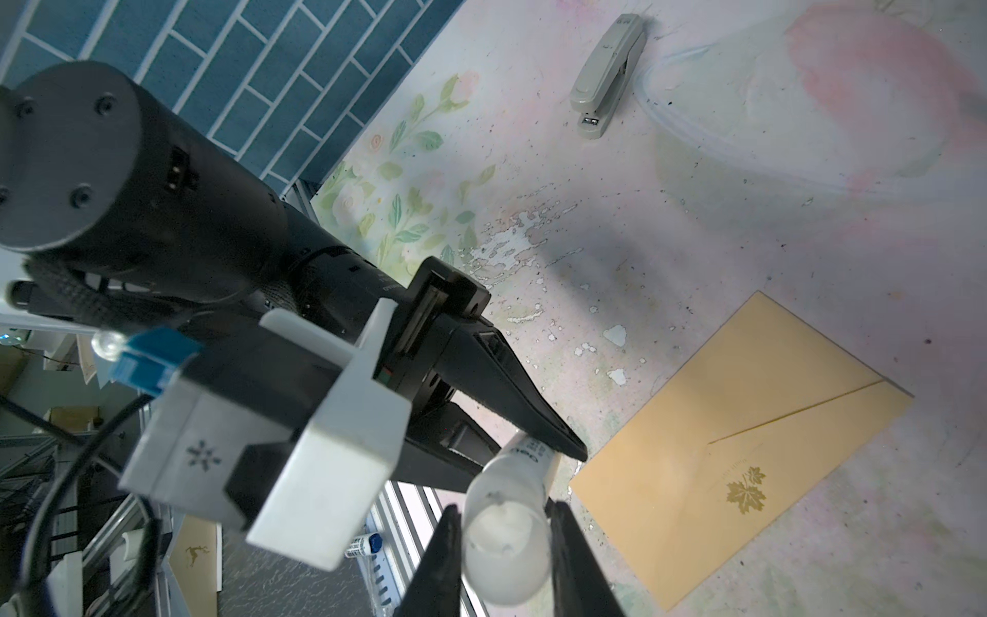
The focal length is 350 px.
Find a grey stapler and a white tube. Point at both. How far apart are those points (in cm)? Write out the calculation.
Grey stapler: at (604, 75), depth ≈ 32.8 cm
White tube: at (505, 521), depth ≈ 8.8 cm
Offset across the image ≈ 28.2 cm
Depth offset = 32.8 − 8.8 = 24.0 cm
Straight-line distance = √(offset across the image² + depth offset²) = √(28.2² + 24.0²) = 37.0 cm
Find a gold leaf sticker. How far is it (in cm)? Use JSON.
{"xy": [745, 493], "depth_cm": 26.2}
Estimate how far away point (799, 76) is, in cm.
29.4
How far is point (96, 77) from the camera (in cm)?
10.2
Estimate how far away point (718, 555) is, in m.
0.263
